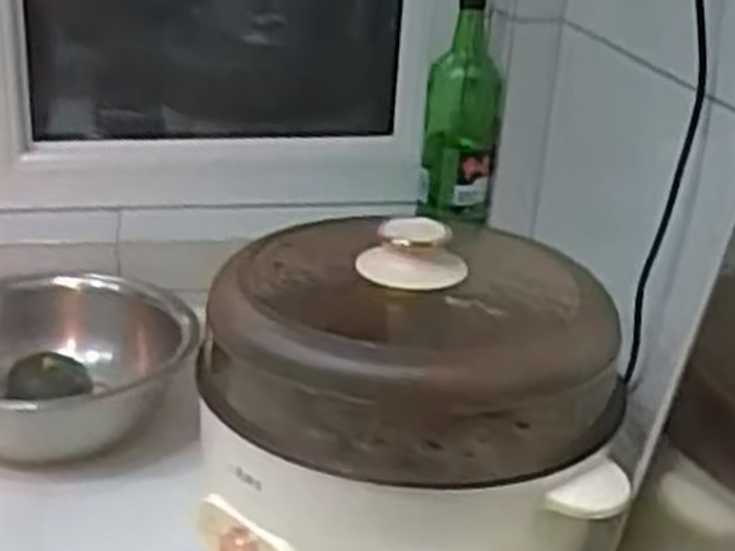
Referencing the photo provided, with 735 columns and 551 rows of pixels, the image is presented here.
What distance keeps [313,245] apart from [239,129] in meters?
0.417

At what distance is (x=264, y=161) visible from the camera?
1.277 m

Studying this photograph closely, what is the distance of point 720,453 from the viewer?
829 millimetres

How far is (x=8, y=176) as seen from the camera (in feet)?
3.942

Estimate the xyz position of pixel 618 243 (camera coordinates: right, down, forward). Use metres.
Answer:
(0.275, -0.034, 1.242)

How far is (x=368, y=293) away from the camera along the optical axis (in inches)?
32.97

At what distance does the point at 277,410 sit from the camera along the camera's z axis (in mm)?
813

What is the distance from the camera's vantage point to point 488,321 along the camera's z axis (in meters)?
0.844

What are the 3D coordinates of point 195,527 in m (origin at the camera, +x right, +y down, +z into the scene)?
(-0.145, 0.213, 0.898)

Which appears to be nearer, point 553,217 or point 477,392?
point 477,392

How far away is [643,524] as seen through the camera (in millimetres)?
823

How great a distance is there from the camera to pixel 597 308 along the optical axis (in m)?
0.888

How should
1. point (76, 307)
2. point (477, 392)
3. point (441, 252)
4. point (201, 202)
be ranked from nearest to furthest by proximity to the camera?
point (477, 392) → point (441, 252) → point (76, 307) → point (201, 202)

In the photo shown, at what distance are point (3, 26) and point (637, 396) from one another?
2.427 feet

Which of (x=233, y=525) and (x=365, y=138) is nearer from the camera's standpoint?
(x=233, y=525)

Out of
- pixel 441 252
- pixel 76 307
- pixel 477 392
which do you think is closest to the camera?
pixel 477 392

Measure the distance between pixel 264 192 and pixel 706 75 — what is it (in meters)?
0.566

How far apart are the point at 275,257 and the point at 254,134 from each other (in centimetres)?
43.5

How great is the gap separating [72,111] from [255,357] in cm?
126.2

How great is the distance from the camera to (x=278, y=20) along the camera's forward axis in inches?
64.97

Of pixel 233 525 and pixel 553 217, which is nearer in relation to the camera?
pixel 233 525

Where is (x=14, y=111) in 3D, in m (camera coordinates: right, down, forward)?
(-0.396, -0.185, 1.185)

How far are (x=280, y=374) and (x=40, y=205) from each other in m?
0.569
